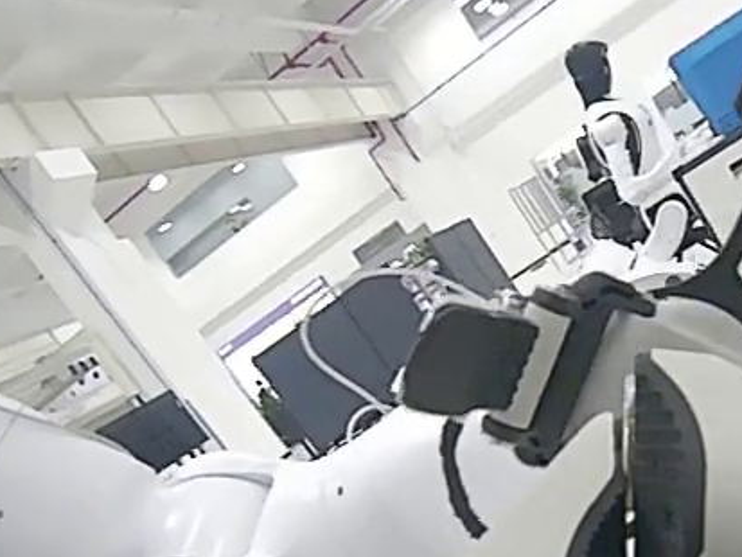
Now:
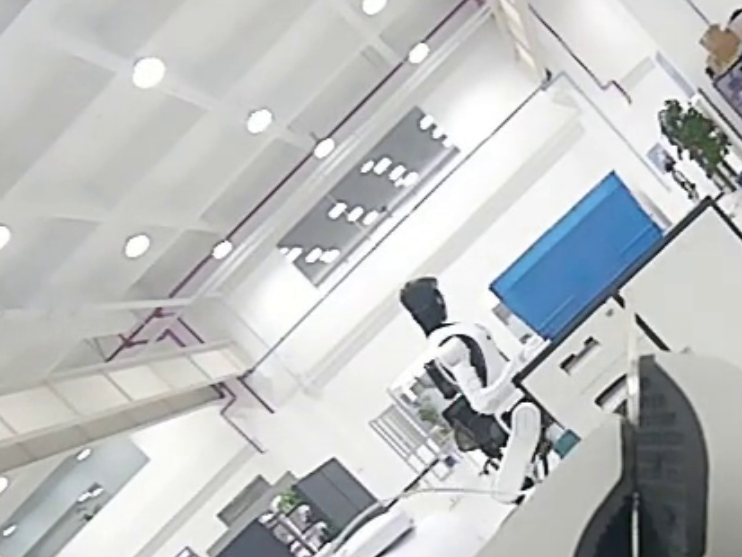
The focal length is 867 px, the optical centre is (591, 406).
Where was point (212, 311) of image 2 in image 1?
[375, 46]
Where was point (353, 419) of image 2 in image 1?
[493, 184]
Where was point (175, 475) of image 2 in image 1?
[319, 204]
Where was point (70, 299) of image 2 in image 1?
[227, 3]
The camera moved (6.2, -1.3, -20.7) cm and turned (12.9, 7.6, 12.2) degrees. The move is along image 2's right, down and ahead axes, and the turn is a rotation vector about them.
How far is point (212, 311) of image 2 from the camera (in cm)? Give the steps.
In image 1: (375, 46)
Lens distortion: small
With the camera's turn undone = (375, 46) rotated by (-12.9, -7.6, -12.2) degrees = (214, 310)
Shift in x = 214 - 212 = 2 px, too small to triangulate
Depth by eye ≈ 627.2 cm
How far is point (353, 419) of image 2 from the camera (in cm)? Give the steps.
In image 1: (493, 184)
Lens distortion: small
With the camera's turn undone = (493, 184) rotated by (-12.9, -7.6, -12.2) degrees = (355, 417)
Shift in x = 355 - 353 = 2 px, too small to triangulate
Depth by eye ≈ 596.0 cm
